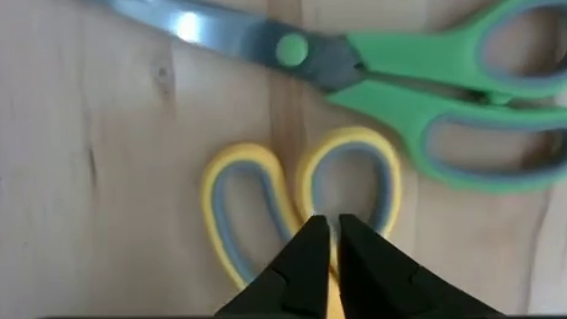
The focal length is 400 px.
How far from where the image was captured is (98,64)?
13.7 cm

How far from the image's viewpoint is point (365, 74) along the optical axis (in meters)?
0.137

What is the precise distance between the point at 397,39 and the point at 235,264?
98 mm

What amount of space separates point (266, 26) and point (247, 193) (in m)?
0.060

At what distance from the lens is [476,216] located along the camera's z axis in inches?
6.32

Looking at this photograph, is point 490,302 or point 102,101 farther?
point 490,302

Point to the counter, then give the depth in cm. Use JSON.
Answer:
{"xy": [58, 97], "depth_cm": 13.9}

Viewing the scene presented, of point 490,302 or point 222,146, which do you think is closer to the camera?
point 222,146

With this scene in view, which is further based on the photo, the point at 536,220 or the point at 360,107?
the point at 536,220

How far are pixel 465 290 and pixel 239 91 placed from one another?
0.128m

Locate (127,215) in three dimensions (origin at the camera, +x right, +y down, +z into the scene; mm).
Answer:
(-58, 21, 151)

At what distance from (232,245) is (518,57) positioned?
0.417 ft

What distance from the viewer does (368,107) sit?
0.138m

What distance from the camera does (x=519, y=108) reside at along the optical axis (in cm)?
14.2

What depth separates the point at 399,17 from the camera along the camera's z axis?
0.456ft

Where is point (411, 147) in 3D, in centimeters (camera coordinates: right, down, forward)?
(4.7, -0.4, 14.3)

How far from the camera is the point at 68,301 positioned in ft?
0.518

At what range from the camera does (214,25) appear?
5.22 inches
